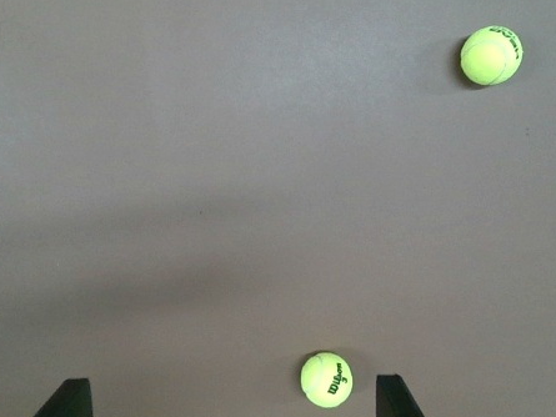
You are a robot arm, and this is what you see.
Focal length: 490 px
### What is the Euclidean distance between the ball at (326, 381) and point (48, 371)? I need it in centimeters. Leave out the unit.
38.6

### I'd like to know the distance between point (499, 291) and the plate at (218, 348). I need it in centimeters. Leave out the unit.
Not in frame

